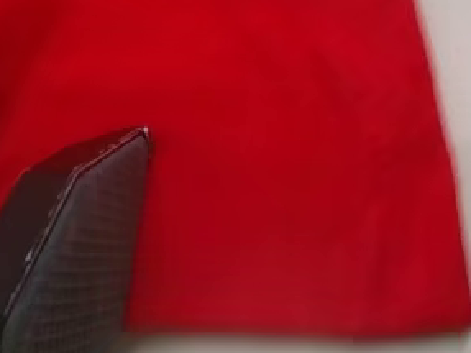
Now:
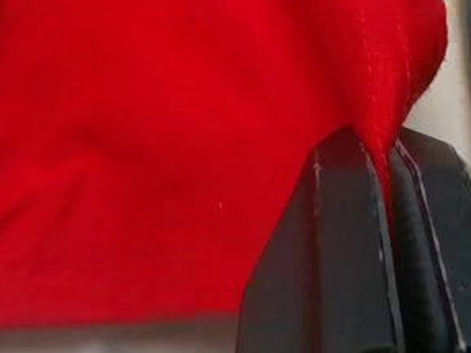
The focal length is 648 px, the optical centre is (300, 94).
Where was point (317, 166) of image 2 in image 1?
on the gripper
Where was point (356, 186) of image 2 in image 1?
on the gripper
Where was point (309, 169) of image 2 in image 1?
on the gripper
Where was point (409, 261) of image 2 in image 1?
on the gripper
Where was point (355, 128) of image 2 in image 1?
on the gripper
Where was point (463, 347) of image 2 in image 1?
on the gripper
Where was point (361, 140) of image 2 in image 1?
on the gripper
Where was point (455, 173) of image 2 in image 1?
on the gripper
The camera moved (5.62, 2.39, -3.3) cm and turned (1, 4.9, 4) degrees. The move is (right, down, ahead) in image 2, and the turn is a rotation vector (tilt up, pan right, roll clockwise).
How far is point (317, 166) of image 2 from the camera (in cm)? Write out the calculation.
In image 1: it moves with the camera, so can't triangulate
Depth ≈ 7.4 cm
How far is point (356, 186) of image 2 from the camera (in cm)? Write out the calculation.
In image 1: it moves with the camera, so can't triangulate
Depth ≈ 7.2 cm
